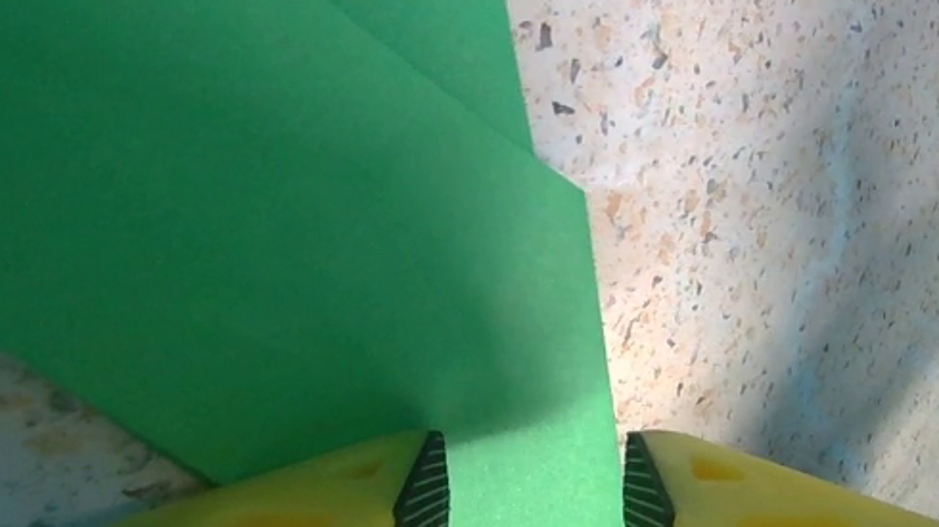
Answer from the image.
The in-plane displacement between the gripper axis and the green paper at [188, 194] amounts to three centimetres to the left and four centimetres up.
